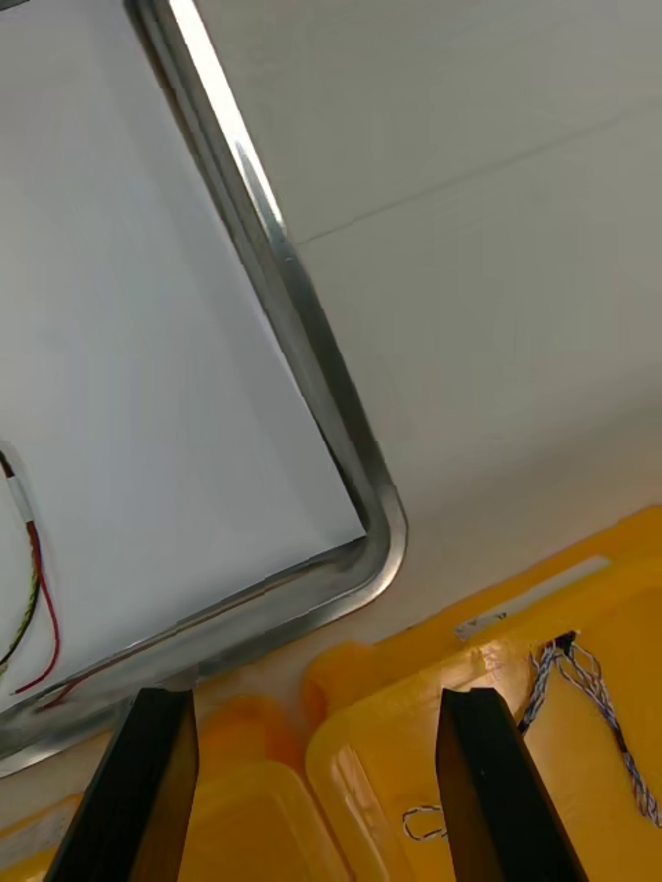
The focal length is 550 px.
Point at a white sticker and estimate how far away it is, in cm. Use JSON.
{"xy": [468, 629], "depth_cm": 27.5}
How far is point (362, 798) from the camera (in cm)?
26.6
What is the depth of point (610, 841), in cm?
34.7
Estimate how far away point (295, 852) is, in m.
0.254
